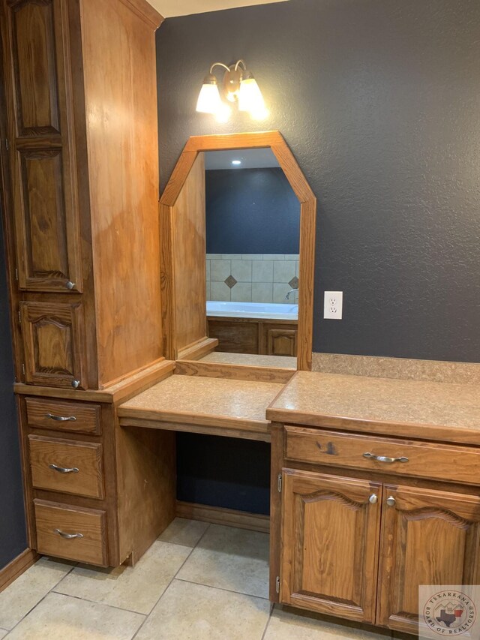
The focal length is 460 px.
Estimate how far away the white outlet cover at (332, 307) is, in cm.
199.9
